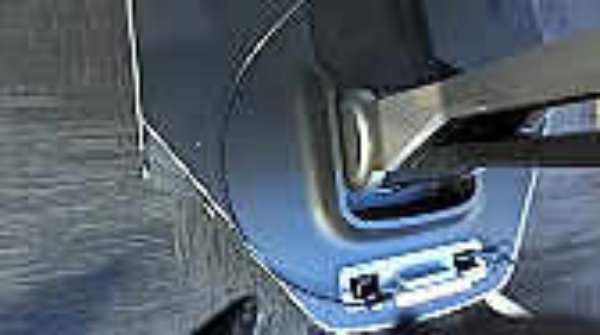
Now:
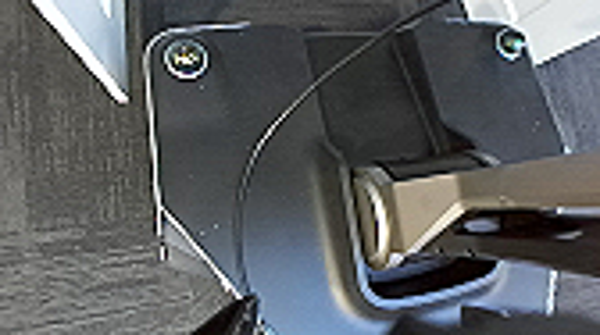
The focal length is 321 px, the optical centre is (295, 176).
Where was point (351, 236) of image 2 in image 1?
[334, 159]
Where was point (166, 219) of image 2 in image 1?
[148, 133]
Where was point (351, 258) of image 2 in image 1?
[333, 180]
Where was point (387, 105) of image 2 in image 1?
[380, 34]
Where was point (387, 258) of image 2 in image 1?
[367, 178]
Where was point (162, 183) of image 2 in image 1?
[144, 98]
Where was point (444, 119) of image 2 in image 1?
[438, 53]
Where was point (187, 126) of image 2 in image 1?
[169, 40]
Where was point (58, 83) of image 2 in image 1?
out of view
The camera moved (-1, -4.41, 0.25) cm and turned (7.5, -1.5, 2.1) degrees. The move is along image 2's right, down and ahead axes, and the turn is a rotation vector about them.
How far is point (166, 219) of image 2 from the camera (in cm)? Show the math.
Match in image 1: (148, 133)
Lens distortion: small
With the camera's turn undone = (148, 133) rotated by (-7.5, 1.5, -2.1) degrees = (158, 181)
Shift in y = 181 - 219 = -38 px
Pixels from centre = 181 - 176 = 5 px
Depth = (focal length * move down - pixels from centre * move ahead) / shift = (321 * (-4.41) - 5 * 0.25) / (-38) = (-1415.61 - 1.25) / (-38) = -1416.86 / (-38) = 37.3 cm
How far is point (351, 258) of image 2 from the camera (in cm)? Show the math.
Match in image 1: (333, 180)
Lens distortion: small
With the camera's turn undone = (333, 180) rotated by (-7.5, 1.5, -2.1) degrees = (343, 221)
Shift in y = 221 - 258 = -37 px
Pixels from centre = 221 - 176 = 45 px
Depth = (focal length * move down - pixels from centre * move ahead) / shift = (321 * (-4.41) - 45 * 0.25) / (-37) = (-1415.61 - 11.25) / (-37) = -1426.86 / (-37) = 38.6 cm
